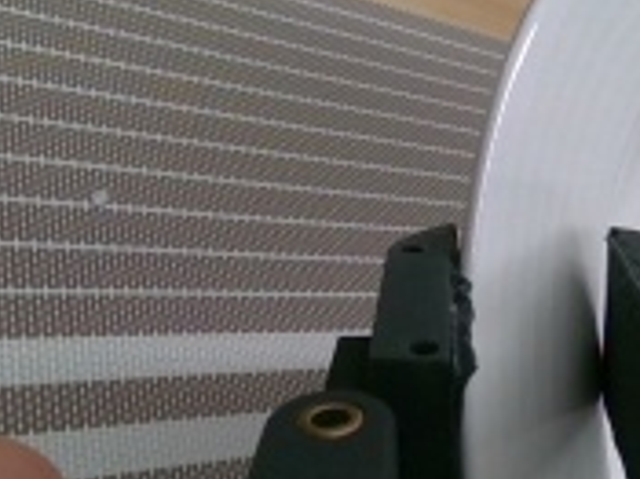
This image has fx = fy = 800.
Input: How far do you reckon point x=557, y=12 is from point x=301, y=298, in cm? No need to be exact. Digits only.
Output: 15
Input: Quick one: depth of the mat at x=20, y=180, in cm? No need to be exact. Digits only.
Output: 22
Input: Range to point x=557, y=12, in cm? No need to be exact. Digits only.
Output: 10
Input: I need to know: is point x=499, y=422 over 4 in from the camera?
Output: No
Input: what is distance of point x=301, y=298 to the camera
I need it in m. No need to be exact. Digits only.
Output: 0.24
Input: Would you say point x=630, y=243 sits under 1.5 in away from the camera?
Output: No
